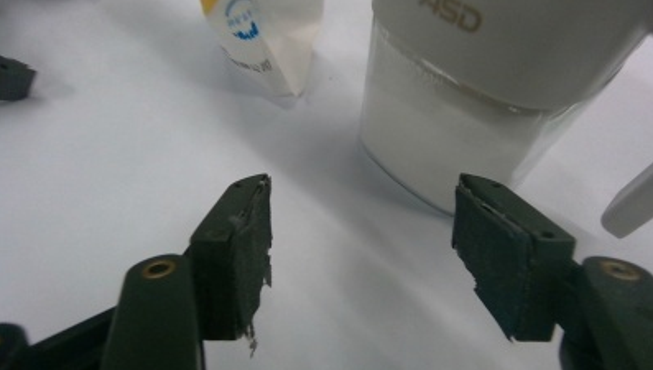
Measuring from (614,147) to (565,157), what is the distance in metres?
0.028

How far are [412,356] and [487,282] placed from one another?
0.057 meters

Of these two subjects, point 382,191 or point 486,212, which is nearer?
point 486,212

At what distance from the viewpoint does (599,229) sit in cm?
15.1

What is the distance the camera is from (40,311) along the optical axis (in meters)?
0.132

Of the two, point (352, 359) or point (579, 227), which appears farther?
point (579, 227)

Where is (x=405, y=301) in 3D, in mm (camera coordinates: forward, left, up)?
(134, -30, -44)

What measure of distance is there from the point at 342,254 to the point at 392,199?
33 mm

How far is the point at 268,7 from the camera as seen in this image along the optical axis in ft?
0.510

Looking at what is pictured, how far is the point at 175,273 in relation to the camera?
2.53 inches

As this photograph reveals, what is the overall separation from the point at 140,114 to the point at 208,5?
7.0 centimetres

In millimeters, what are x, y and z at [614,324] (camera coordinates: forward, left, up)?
(52, -42, -21)

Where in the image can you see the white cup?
(479, 89)

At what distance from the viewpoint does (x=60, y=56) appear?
202 mm

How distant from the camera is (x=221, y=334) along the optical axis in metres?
0.070

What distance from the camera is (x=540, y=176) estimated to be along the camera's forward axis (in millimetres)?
164

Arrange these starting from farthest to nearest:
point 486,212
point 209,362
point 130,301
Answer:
point 209,362 → point 486,212 → point 130,301

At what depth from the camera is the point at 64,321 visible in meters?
0.130
